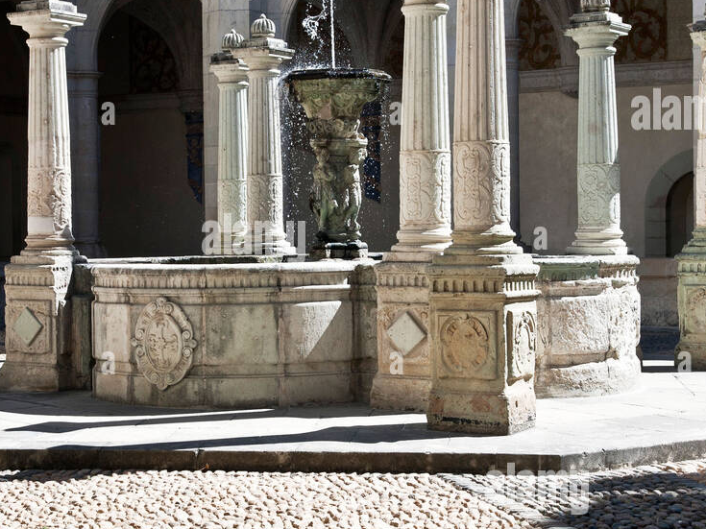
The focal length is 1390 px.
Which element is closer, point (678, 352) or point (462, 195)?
point (462, 195)

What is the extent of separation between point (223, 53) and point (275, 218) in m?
1.40

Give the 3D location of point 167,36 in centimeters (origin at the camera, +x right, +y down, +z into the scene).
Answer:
(-304, -373, 2263)

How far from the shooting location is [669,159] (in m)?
20.5

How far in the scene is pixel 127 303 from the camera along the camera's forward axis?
26.8 feet

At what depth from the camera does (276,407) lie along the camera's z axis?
26.4 feet

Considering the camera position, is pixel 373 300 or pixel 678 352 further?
pixel 678 352

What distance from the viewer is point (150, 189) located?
934 inches

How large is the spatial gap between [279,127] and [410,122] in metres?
3.02

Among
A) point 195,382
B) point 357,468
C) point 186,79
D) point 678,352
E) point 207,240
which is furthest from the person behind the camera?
point 186,79

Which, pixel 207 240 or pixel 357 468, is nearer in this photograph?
pixel 357 468

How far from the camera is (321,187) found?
34.5 feet

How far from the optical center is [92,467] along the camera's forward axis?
6694 millimetres

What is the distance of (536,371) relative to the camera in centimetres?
824

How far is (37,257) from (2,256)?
15.0 metres

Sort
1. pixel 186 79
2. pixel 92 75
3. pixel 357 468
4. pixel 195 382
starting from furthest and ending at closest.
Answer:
pixel 186 79 → pixel 92 75 → pixel 195 382 → pixel 357 468

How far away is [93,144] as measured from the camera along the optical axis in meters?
19.0

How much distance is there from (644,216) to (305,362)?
1339cm

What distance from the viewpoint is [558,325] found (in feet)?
27.1

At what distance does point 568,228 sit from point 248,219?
35.1 ft

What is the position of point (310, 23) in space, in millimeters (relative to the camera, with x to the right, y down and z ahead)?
(-576, -3274, 18884)

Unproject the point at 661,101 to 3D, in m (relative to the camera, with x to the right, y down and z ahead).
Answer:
(4.43, -2.35, 20.41)

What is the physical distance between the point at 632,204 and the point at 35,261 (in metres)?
13.1
